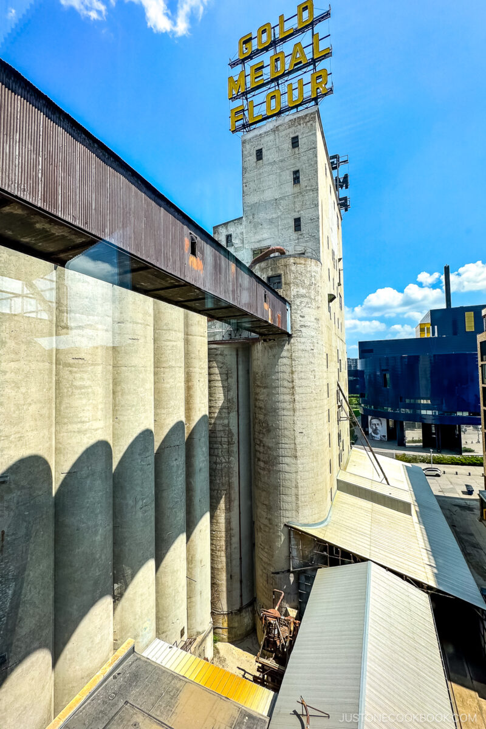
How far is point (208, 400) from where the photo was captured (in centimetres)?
1803

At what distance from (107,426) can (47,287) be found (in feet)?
16.0

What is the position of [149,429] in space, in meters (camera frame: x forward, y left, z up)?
(12.49, 3.84, -2.67)

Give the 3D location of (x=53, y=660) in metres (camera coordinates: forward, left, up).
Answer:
(9.15, 5.68, -8.88)

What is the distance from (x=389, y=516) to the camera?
1950 centimetres

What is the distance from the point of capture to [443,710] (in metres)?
8.90

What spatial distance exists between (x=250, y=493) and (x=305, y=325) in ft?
36.8

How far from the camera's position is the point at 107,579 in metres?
10.3

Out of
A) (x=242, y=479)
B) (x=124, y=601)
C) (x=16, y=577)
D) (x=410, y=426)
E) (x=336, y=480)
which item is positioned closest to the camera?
(x=16, y=577)

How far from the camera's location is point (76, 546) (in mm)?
9531

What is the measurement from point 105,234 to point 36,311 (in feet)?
13.0

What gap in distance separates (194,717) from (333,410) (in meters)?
18.3

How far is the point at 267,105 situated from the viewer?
984 inches

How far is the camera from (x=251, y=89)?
86.2ft

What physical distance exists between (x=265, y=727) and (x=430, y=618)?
848cm

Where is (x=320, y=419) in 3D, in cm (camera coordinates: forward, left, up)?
(1844, -468, -332)

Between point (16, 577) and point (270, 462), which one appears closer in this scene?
point (16, 577)

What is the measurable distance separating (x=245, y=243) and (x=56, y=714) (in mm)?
26729

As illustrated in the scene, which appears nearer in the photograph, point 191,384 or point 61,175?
point 61,175

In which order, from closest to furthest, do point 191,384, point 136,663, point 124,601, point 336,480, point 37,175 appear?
point 37,175 < point 136,663 < point 124,601 < point 191,384 < point 336,480

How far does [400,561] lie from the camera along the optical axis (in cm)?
1527

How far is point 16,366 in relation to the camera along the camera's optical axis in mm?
8078

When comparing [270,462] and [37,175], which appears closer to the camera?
[37,175]
